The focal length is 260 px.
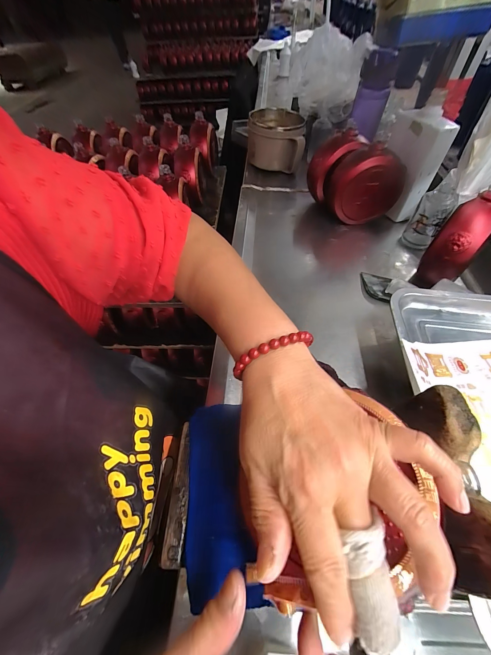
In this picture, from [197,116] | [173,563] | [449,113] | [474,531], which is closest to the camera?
[474,531]

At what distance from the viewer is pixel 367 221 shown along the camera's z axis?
560 millimetres

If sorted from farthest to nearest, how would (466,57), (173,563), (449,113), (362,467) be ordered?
1. (449,113)
2. (466,57)
3. (173,563)
4. (362,467)

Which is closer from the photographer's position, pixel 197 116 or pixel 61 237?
pixel 61 237

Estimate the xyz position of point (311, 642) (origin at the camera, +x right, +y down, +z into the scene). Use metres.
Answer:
(0.037, 0.177, 0.148)

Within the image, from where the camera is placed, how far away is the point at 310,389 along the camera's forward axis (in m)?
0.170

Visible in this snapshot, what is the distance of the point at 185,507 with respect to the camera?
9.28 inches

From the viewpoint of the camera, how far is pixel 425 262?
0.399 metres

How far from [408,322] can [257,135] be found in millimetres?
597

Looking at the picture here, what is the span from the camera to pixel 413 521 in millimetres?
126

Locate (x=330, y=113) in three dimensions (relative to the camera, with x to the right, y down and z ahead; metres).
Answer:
(0.223, -0.564, 0.695)

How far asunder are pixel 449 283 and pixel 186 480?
0.448 meters

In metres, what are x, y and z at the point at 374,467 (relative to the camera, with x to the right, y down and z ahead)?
(0.070, 0.076, 0.143)

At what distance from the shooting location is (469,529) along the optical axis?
0.548 ft

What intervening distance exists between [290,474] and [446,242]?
0.407m

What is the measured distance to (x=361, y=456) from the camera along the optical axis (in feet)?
0.474

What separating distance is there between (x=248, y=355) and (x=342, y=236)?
474 mm

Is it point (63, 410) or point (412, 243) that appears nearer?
point (63, 410)

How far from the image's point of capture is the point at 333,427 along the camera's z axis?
0.152 m

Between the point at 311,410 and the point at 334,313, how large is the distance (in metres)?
0.609

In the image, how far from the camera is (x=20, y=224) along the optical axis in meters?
0.163

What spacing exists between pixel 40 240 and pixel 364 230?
57.1 centimetres

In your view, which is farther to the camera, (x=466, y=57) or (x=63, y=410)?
(x=466, y=57)
